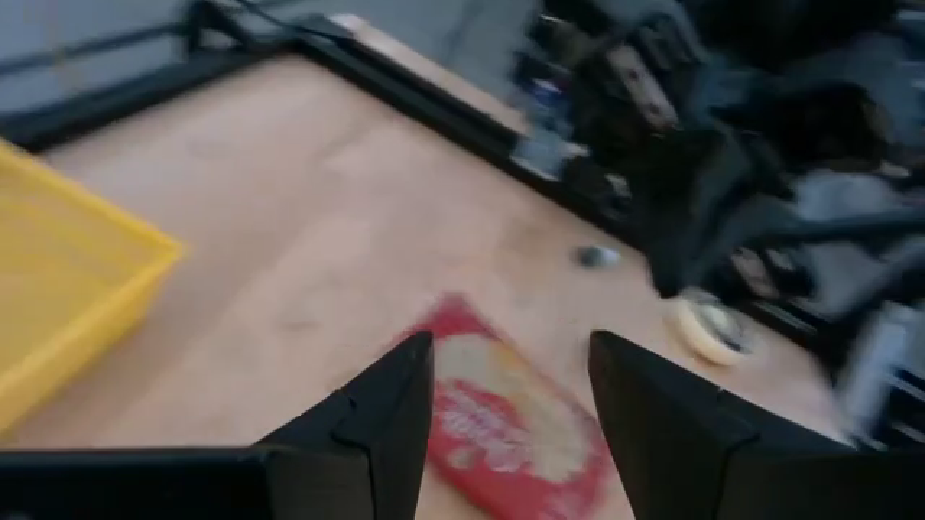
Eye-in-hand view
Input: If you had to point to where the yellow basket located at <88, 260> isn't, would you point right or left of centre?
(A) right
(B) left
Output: (A)
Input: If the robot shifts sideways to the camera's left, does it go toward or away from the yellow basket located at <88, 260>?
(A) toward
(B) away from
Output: (A)
